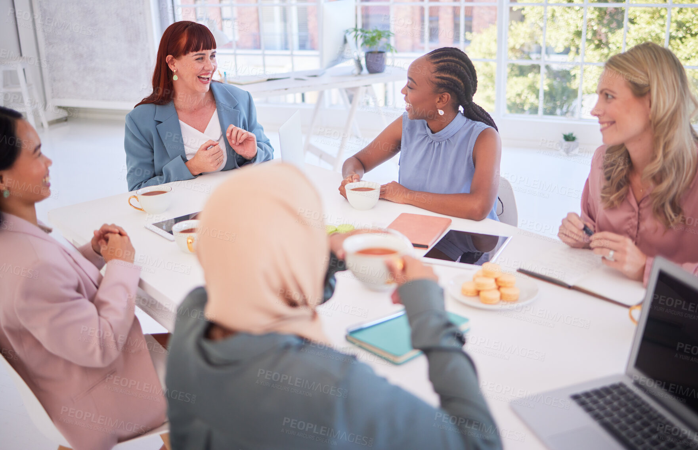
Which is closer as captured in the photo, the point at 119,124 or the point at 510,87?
the point at 510,87

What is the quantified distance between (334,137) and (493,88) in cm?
166

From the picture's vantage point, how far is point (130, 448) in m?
1.91

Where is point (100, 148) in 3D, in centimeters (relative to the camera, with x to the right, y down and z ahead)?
(-254, -78, 584)

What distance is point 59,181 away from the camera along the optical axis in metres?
4.78

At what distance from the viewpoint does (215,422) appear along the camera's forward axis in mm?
757

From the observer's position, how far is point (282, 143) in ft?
5.97

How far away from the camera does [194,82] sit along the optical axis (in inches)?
92.2

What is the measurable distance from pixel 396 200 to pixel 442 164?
36 centimetres

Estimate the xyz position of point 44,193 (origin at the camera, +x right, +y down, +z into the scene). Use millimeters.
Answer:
(-733, -75, 1374)

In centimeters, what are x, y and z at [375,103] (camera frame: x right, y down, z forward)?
(23, -106, 496)

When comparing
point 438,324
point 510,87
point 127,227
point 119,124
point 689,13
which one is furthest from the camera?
point 119,124

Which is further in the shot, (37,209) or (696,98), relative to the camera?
(37,209)

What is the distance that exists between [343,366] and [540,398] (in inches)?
15.7

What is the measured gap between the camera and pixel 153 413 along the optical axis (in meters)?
1.41

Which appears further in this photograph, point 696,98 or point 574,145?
point 574,145

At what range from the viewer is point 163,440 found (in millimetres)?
1722

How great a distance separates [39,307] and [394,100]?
5395 mm

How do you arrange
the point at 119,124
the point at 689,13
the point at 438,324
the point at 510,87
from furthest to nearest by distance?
the point at 119,124, the point at 510,87, the point at 689,13, the point at 438,324

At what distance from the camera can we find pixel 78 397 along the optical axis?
1321 mm

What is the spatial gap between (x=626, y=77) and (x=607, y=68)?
70 mm

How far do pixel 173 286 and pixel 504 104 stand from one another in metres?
4.81

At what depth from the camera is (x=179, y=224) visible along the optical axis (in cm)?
163
